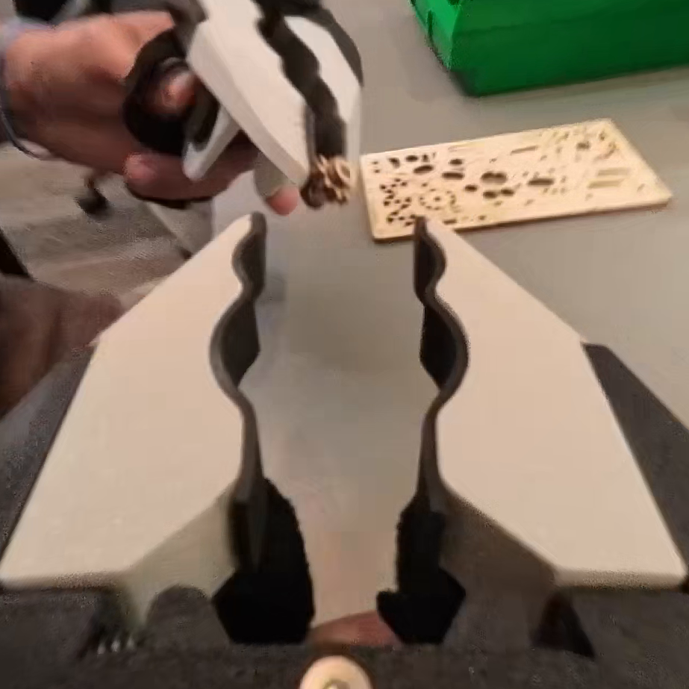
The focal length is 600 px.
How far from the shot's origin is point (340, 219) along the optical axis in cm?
35.4

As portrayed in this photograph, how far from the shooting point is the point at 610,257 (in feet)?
1.003

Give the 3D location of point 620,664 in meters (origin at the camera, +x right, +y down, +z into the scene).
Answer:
(0.025, 0.029, 0.058)

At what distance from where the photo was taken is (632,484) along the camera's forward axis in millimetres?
74

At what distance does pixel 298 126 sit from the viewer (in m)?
0.174

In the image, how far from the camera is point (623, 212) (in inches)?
12.94

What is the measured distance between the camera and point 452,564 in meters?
0.077

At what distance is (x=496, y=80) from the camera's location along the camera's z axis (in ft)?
1.378

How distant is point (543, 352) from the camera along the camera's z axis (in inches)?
3.64

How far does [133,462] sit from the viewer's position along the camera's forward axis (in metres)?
0.077
